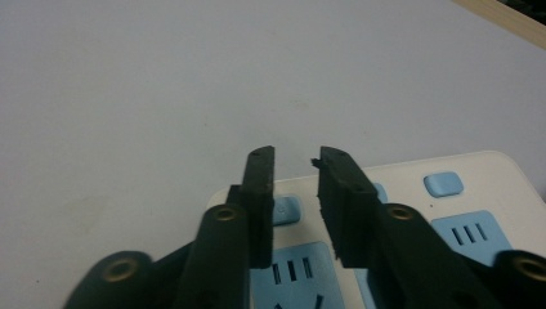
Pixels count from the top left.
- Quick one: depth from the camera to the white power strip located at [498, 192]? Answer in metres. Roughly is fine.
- Looks like 0.14 metres.
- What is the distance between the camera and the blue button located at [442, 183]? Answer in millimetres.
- Its depth is about 136 millimetres.
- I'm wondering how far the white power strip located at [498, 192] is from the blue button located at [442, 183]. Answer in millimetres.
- Around 31 millimetres.
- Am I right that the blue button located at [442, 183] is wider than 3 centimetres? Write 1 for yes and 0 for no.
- 0
